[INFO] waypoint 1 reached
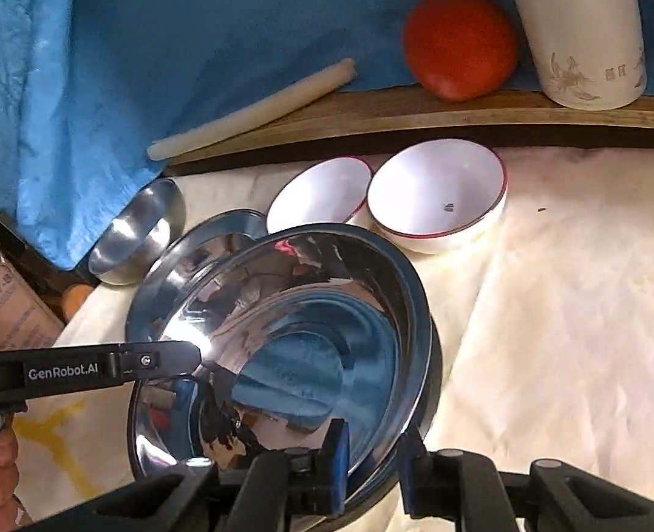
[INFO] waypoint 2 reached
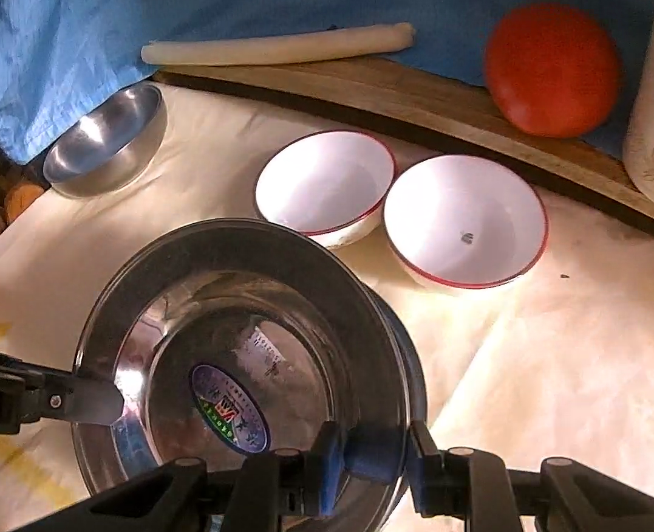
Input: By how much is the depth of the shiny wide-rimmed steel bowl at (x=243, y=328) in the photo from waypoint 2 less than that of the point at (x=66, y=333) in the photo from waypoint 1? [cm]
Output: 23.4 centimeters
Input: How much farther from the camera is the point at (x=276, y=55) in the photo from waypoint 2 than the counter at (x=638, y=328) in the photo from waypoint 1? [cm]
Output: 10.8 centimeters
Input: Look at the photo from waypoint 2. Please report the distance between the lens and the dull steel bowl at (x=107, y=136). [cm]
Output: 38.0 centimeters
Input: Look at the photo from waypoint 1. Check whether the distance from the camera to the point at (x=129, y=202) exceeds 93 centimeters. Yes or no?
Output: no
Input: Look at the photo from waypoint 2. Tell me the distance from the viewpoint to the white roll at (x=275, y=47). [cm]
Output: 28.9 centimeters
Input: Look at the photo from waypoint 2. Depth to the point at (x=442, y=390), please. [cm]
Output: 21.2 centimeters
